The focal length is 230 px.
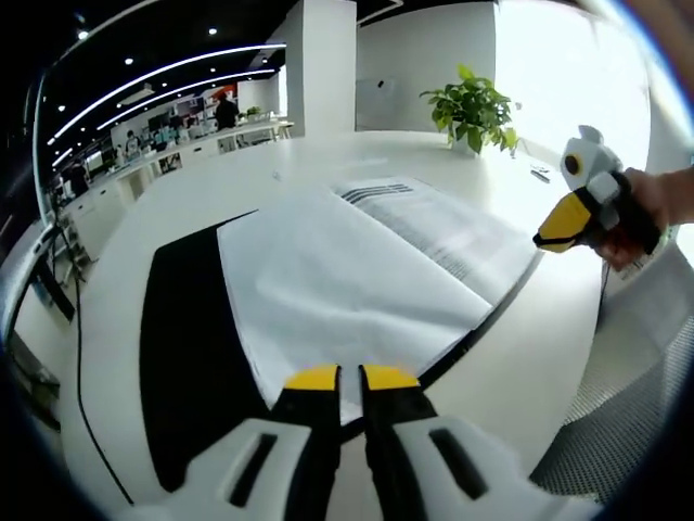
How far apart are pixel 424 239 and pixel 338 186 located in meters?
0.183

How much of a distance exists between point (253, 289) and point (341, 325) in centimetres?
9.1

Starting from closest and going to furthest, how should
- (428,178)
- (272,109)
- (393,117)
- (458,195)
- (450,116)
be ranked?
(458,195)
(428,178)
(450,116)
(393,117)
(272,109)

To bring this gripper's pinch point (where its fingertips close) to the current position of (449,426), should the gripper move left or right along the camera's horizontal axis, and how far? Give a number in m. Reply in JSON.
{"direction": "right", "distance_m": 0.029}

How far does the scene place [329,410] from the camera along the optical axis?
0.069m

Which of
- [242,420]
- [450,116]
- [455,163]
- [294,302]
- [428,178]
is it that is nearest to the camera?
[242,420]

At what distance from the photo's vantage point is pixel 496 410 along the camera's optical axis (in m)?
0.108

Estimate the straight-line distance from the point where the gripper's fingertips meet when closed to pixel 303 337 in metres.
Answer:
0.058

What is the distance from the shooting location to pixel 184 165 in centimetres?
161.3

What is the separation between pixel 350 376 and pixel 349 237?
0.154 m

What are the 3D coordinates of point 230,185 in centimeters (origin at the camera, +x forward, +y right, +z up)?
(44.0, -26.6, 16.9)

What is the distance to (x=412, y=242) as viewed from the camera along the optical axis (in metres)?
0.240

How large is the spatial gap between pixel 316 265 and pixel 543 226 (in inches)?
7.87

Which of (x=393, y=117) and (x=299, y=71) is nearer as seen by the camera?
(x=299, y=71)

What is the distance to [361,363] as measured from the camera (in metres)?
0.143

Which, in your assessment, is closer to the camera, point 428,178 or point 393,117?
point 428,178

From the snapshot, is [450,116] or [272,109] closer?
[450,116]

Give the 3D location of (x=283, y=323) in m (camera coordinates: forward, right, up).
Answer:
(0.169, -0.052, -0.049)

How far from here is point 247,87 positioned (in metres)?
4.412

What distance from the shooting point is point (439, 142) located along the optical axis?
36.22 inches

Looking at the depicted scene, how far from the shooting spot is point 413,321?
165 mm

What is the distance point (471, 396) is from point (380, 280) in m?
0.124

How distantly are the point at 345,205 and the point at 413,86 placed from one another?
307.0cm

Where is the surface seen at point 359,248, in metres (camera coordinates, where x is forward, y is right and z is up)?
(0.237, 0.010, 0.013)

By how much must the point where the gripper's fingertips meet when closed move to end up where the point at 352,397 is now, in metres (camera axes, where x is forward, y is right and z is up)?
(0.009, -0.001, -0.027)

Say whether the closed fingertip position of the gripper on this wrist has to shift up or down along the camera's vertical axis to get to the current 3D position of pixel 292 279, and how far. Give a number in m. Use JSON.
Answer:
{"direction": "up", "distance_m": 0.041}

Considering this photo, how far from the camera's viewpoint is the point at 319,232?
26.2cm
